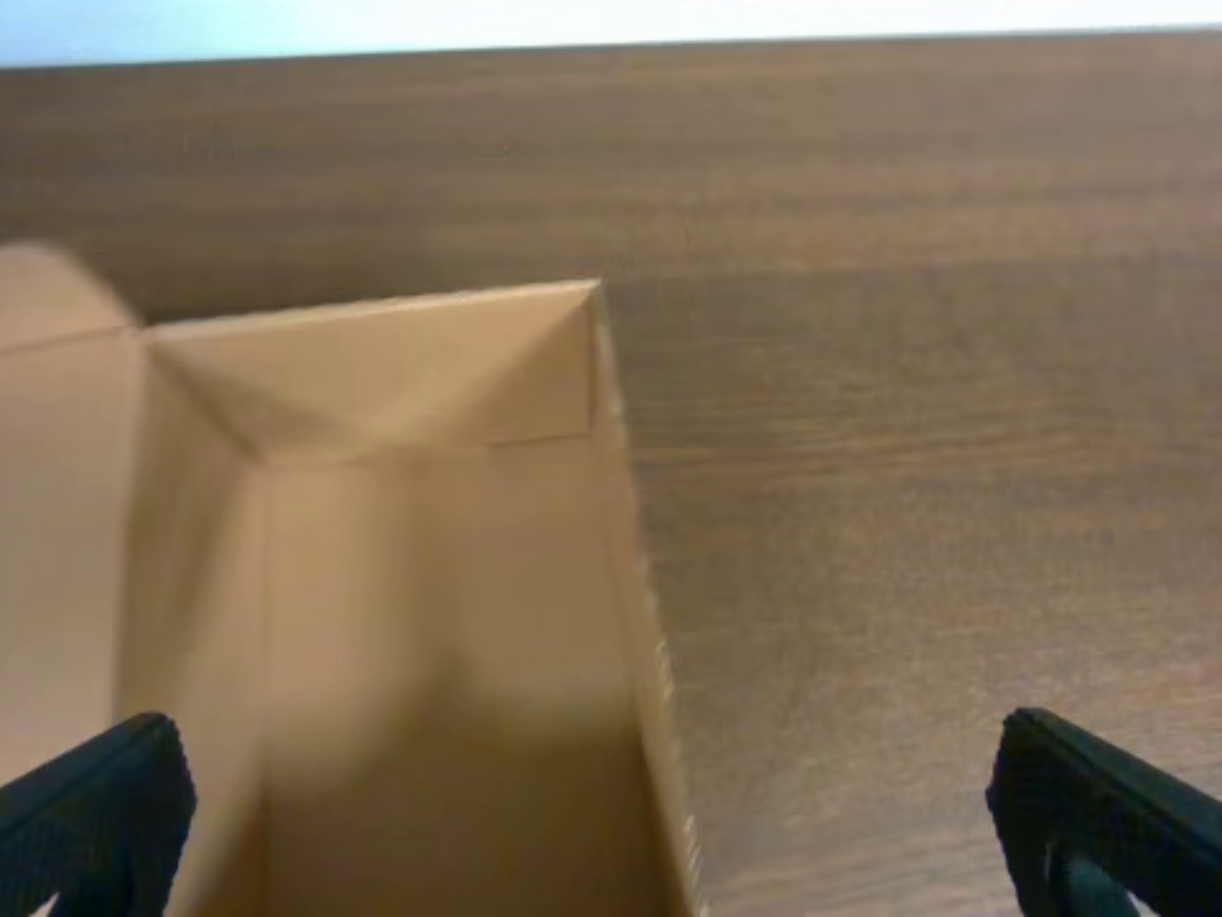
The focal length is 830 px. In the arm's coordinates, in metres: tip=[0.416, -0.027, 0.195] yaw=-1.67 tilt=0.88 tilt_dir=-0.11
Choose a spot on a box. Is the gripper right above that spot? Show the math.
Box: pixel (258, 523)
Spot straight below the gripper: (586, 803)
Offset right in the image ≈ -0.127 m
Offset up in the image ≈ 0.096 m
Image right, in the arm's axes = (cos(yaw), sin(yaw)) = (cos(-1.67), sin(-1.67)) = (-0.099, -0.995)
Image up, in the arm's axes = (-sin(yaw), cos(yaw)) = (0.995, -0.099)
Move = offset right × image right + offset up × image up = -0.127 × (-0.099, -0.995) + 0.096 × (0.995, -0.099) = (0.108, 0.117) m
Goal = tip + move = (0.416, -0.027) + (0.108, 0.117) = (0.524, 0.090) m
Distance to move = √(0.108² + 0.117²) = 0.159 m
Lined up (within 0.02 m)? 0.159 ≥ 0.02, so no
